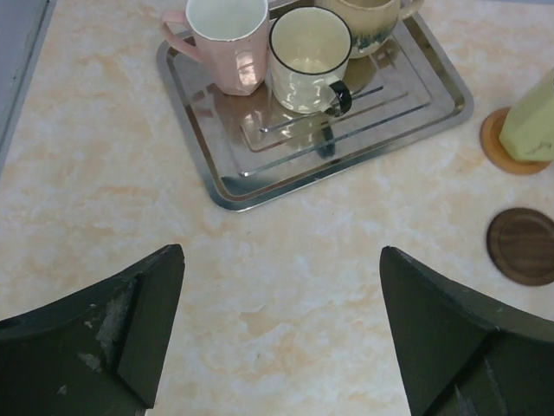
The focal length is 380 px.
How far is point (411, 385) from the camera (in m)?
0.11
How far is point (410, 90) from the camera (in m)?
0.48
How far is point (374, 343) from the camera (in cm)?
39.1
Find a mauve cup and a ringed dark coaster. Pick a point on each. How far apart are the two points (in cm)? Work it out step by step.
Mauve cup: at (228, 23), depth ≈ 39.6 cm
Ringed dark coaster: at (525, 240), depth ≈ 41.8 cm
Difference in the image plane ≈ 40.6 cm
Depth difference = 41.8 - 39.6 = 2.2 cm
Distance = √(difference in the image plane² + depth difference²) = √(40.6² + 2.2²) = 40.7 cm
